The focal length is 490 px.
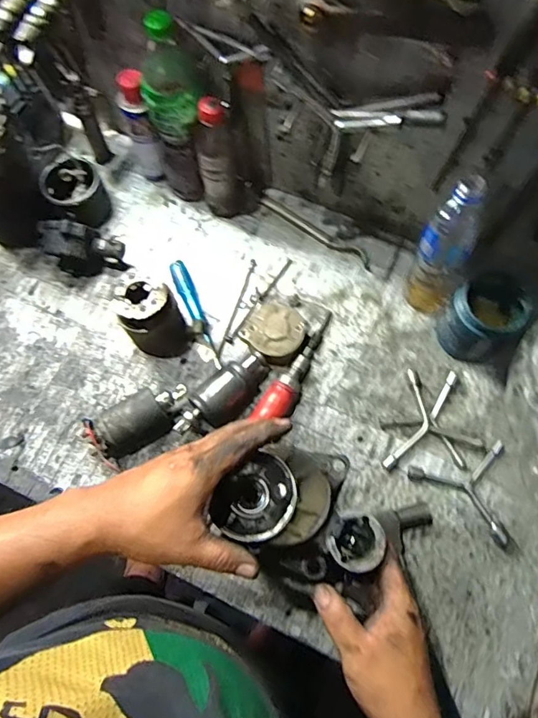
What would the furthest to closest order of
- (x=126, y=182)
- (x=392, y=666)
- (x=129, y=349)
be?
1. (x=126, y=182)
2. (x=129, y=349)
3. (x=392, y=666)

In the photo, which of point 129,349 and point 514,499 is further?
point 129,349

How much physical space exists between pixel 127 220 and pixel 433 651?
74.3cm

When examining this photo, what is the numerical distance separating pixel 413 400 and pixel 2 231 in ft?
2.153

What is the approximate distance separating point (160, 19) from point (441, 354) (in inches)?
21.56

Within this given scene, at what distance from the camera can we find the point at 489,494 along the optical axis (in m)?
0.631

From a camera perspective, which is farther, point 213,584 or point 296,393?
point 296,393

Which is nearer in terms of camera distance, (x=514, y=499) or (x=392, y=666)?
(x=392, y=666)

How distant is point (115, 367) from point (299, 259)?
0.321 meters

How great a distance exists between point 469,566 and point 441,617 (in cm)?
7.0

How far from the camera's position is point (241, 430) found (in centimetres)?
42.8

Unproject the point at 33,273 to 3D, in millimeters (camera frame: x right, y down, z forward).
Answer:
(-366, -133, 758)

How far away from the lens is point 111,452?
633 mm

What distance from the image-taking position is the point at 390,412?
2.197 feet

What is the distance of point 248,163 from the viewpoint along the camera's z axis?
30.23 inches

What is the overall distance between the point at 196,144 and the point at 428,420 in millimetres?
492

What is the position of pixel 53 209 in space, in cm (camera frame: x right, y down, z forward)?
(-32.0, -22.2, 72.7)

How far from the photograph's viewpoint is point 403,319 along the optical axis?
723mm

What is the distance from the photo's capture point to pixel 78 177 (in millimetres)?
759

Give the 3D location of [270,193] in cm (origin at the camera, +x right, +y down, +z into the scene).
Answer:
(0.2, -26.9, 80.2)

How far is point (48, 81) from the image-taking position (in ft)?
2.262

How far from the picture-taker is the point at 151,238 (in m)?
0.771

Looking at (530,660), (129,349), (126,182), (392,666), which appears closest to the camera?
(392,666)
